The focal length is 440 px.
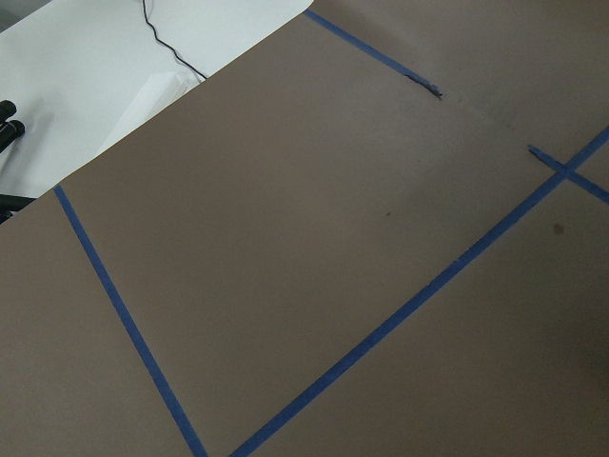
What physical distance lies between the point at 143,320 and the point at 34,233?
7.93 inches

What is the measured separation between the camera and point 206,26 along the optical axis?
82.1 cm

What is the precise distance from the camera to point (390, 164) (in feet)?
1.49

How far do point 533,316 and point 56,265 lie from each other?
1.566ft

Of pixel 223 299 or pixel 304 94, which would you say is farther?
pixel 304 94

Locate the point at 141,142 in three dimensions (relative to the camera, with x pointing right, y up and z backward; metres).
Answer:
(-0.205, 0.111, -0.554)

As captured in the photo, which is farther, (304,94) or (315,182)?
(304,94)

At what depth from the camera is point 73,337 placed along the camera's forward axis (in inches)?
17.29

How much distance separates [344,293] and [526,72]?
31.0 cm

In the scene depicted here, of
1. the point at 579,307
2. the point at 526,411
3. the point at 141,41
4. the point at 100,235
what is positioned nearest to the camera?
the point at 526,411

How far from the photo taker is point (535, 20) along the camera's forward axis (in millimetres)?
503

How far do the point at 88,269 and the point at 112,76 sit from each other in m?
0.48

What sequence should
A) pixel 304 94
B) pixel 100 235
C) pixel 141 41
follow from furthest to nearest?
pixel 141 41
pixel 304 94
pixel 100 235

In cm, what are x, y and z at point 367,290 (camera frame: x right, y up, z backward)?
(5.6, -5.3, -39.4)

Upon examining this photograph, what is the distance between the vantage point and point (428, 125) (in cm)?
46.6

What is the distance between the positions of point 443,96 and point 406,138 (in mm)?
68

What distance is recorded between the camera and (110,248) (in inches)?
19.03

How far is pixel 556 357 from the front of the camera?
335mm

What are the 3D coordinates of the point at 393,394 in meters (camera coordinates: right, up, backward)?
(0.070, -0.129, -0.348)

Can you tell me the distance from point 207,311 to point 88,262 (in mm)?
161

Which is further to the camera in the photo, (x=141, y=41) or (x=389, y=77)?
(x=141, y=41)

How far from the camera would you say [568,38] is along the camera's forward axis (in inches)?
18.87

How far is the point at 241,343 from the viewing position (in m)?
0.40
